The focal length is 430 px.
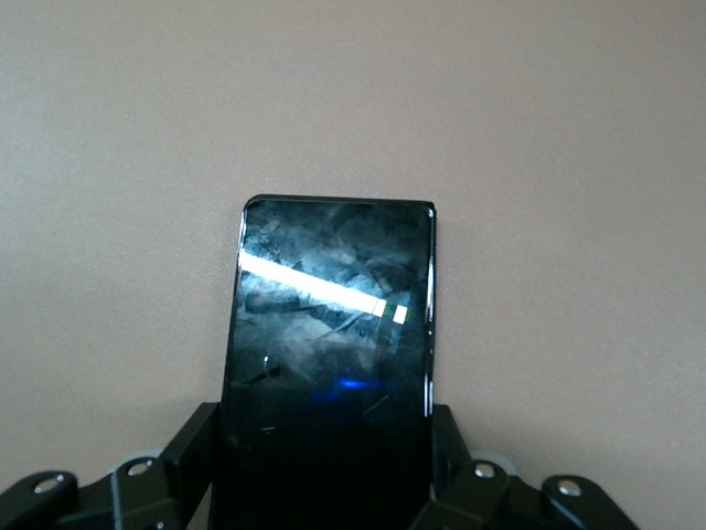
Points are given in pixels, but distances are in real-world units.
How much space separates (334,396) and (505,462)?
62 mm

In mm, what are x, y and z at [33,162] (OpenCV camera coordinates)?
(-137, -44, 180)

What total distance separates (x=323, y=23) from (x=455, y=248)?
11.6 cm

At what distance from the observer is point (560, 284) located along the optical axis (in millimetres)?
163

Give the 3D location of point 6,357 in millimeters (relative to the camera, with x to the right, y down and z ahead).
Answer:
(-135, 35, 164)

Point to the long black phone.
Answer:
[331,330]

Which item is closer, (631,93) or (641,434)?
(641,434)

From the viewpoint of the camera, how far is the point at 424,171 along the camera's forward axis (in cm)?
17.4

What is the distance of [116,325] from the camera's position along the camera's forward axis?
0.541 feet

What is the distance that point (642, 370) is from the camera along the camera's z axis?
0.512 ft

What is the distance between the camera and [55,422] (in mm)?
158

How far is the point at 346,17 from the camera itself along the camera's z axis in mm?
189

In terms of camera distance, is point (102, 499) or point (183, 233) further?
point (183, 233)

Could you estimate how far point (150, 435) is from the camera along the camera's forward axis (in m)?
0.16

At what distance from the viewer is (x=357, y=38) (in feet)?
0.61

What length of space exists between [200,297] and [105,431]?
6.0 centimetres

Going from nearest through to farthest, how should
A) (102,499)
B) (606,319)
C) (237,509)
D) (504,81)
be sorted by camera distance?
1. (102,499)
2. (237,509)
3. (606,319)
4. (504,81)

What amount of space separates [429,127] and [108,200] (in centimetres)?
13.6
